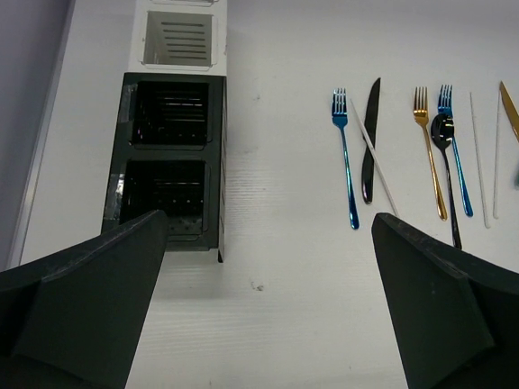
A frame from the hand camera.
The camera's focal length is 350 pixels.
### Ignoring left-right and up-down, how far ahead of the fingers along the gripper's axis is the teal fork at (339, 96)?
359 mm

### Do you need to move left to be aligned with the teal fork at (339, 96)? Answer yes or no.
no

### Check whether the black knife sits less than 1000 mm away from the jaw tips. Answer yes or no.
yes

